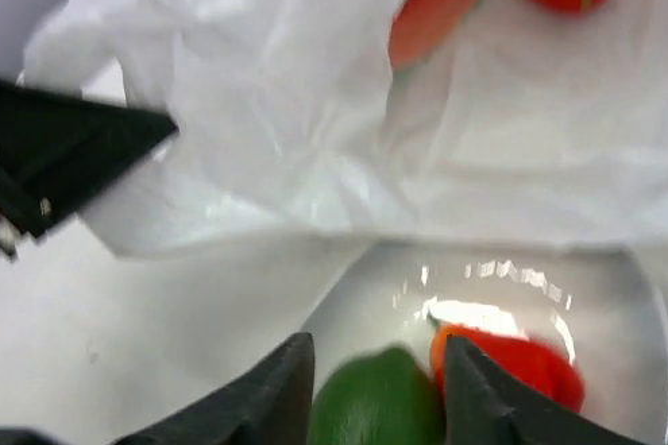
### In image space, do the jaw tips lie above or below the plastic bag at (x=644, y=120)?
below

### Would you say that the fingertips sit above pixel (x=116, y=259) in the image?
no

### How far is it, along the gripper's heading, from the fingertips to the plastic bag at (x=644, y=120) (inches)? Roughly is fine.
7 in

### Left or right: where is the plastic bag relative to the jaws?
right

